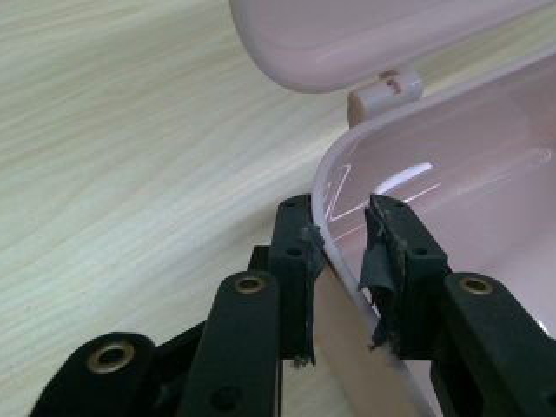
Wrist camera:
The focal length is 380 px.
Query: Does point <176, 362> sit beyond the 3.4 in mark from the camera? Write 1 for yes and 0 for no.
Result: 0
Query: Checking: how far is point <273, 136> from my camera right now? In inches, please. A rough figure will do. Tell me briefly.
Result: 10 in from the camera.
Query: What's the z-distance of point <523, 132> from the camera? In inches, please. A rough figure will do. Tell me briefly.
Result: 9 in from the camera.
